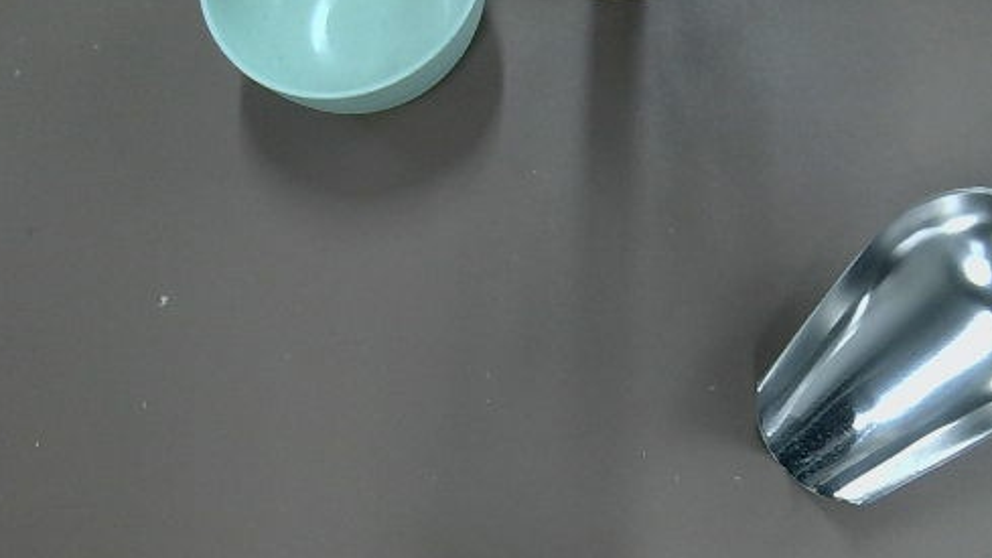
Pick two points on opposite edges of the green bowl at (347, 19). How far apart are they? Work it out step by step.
True span ~ 12.5 cm
Edge pixels: (205, 20), (477, 20)
Span in pixels = 477 - 205 = 272 px
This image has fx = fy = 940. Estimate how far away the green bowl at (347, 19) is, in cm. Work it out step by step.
Depth = focal length * true span / span in pixels = 940 * 12.5 / 272 = 43.2 cm
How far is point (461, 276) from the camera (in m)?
0.45
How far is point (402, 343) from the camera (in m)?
0.45
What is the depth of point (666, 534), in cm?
42.5
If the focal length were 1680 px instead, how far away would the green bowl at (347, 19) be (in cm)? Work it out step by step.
Depth = focal length * true span / span in pixels = 1680 * 12.5 / 272 = 77.2 cm
